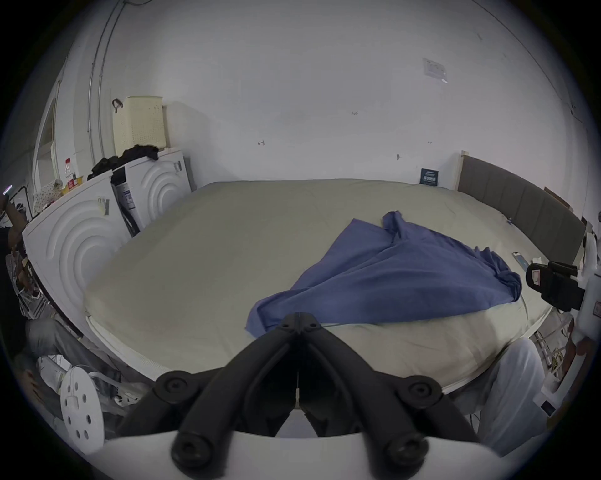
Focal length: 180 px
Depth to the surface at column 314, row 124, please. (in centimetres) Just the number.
101.3
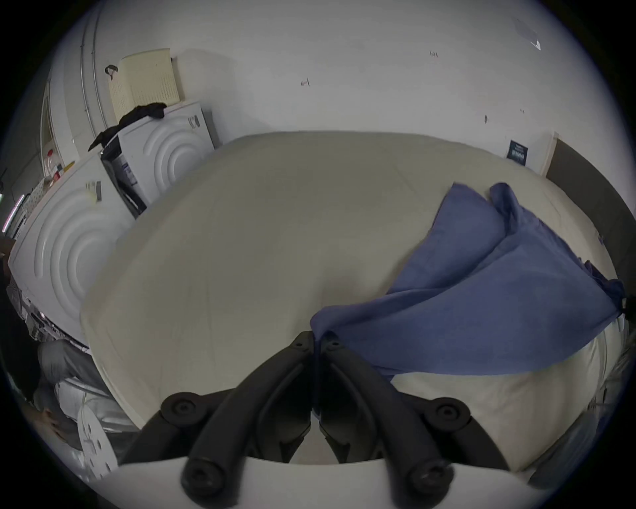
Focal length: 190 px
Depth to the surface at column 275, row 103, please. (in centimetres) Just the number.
78.6
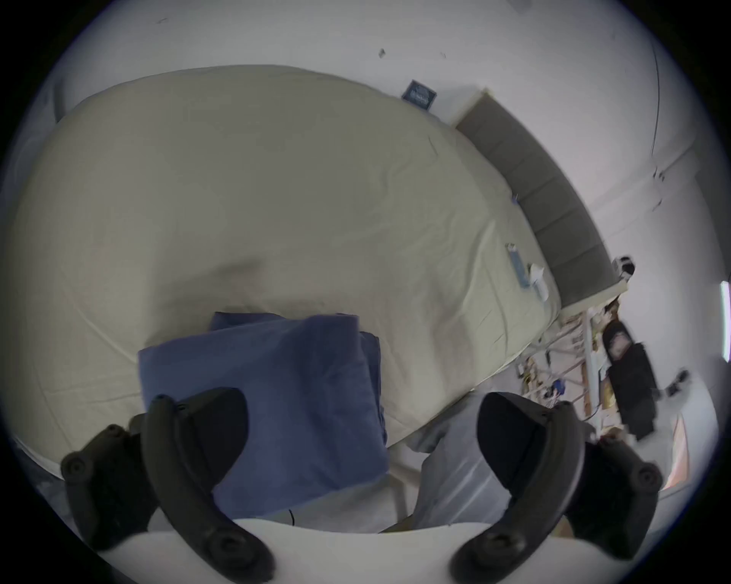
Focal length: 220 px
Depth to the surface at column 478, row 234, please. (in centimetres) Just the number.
48.0
